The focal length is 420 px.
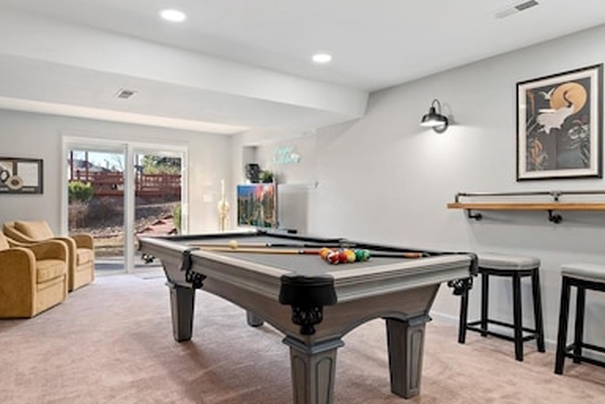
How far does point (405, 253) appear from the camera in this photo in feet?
8.91

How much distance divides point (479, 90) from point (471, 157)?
602 millimetres

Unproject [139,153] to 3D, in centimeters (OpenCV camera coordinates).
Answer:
(-272, -80, 700)

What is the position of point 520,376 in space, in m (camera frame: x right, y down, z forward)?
(1.47, 1.17, 2.79)

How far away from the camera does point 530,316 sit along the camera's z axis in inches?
137

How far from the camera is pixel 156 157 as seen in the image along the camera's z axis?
284 inches

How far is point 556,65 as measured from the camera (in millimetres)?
3310

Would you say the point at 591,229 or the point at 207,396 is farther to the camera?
the point at 591,229

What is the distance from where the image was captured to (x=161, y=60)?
3.44 m

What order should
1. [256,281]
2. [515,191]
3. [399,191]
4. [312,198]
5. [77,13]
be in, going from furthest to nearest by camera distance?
[312,198]
[399,191]
[515,191]
[77,13]
[256,281]

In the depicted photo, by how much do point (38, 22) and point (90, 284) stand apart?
385 cm

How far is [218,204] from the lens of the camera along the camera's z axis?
7753 millimetres

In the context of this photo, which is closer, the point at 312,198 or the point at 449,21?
the point at 449,21

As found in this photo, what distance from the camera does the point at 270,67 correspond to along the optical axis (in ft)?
13.2

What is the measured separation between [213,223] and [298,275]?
6.10 metres

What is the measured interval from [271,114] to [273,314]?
2.96 m

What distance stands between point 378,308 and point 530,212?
6.45 ft

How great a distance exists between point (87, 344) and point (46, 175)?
375cm

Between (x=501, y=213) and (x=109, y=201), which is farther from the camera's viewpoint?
(x=109, y=201)

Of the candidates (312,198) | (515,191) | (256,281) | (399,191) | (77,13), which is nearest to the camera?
(256,281)

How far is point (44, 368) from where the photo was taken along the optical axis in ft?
9.45

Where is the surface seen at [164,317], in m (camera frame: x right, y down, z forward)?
(-1.37, 1.15, 4.14)

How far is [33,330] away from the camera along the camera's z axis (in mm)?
3717
